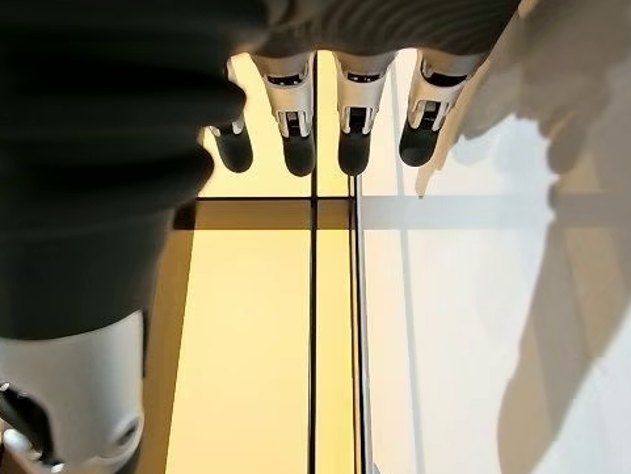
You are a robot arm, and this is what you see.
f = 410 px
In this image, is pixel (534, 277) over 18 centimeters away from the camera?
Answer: no
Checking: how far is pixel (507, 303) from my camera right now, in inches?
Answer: ~4.1 inches
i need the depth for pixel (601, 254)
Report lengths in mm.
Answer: ~68 millimeters
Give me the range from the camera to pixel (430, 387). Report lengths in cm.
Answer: ~17.7 centimeters
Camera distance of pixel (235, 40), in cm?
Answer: ~5.9 centimeters
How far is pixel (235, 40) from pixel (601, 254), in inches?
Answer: ~2.5 inches
